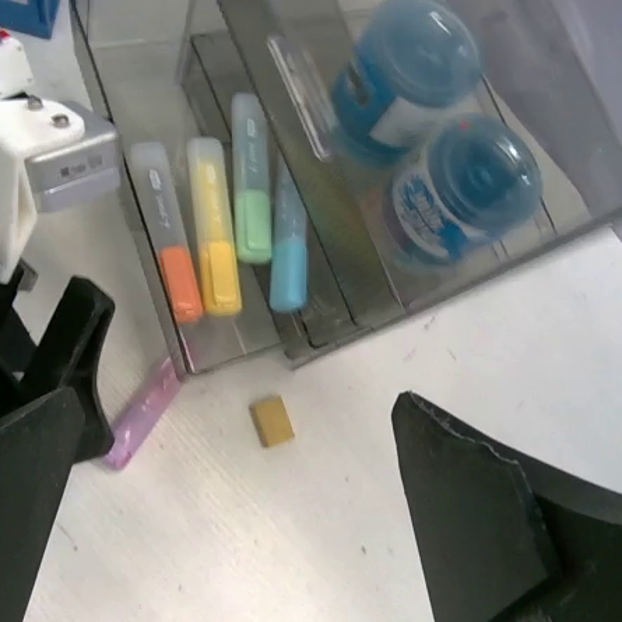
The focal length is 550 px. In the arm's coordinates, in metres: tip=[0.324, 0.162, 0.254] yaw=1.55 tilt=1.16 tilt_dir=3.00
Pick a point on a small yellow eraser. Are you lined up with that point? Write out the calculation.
Small yellow eraser: pixel (269, 413)
Where the gripper would land, going straight down: (158, 453)
Offset right in the picture ≈ 0.074 m
Offset up in the picture ≈ 0.030 m
Picture right, in the arm's axes = (cos(yaw), sin(yaw)) = (cos(1.55), sin(1.55)) = (0.021, 1.000)
Picture up, in the arm's axes = (-sin(yaw), cos(yaw)) = (-1.000, 0.021)
Move = offset right × picture right + offset up × picture up = 0.074 × (0.021, 1.000) + 0.030 × (-1.000, 0.021) = (-0.028, 0.075) m
New position = tip + move = (0.324, 0.162) + (-0.028, 0.075) = (0.296, 0.237) m
Length of the move = √((-0.028)² + 0.075²) = 0.080 m
Lined up (within 0.02 m)? 0.080 ≥ 0.02, so no
